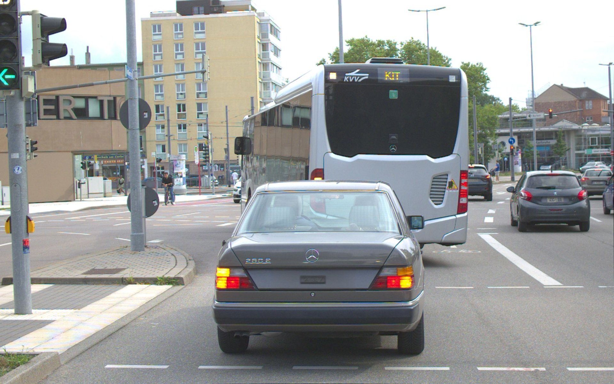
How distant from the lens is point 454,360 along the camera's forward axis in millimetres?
9021

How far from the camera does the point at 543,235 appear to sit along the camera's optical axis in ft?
81.7

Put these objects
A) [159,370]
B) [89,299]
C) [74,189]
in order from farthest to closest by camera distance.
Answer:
[74,189] → [89,299] → [159,370]

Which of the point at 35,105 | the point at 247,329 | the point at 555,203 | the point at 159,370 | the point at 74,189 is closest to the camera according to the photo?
the point at 247,329

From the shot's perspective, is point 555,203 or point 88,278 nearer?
point 88,278

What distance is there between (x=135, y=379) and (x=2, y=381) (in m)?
1.03

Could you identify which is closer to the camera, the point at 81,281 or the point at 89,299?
the point at 89,299

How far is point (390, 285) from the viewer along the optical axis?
7748 millimetres

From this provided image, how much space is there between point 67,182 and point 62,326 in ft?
172

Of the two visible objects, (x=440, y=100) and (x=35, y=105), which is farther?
(x=35, y=105)

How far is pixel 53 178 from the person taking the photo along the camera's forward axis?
6155 cm

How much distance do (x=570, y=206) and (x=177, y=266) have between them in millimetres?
11851

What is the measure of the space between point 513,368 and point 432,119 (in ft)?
27.8

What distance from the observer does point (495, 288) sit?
1441 cm

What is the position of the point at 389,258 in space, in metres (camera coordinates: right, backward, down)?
(0.61, -7.82, 0.49)

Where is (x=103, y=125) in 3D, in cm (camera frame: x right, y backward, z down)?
(-1169, -6354, -359)

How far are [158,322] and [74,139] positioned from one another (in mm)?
52439

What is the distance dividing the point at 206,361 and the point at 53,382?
1.36 m

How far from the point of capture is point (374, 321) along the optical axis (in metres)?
7.76

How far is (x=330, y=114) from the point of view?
1660cm

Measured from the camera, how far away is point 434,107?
16710mm

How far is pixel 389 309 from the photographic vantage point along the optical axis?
7.80 m

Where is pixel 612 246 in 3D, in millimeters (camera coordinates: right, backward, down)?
(6012, -21443, 1138)
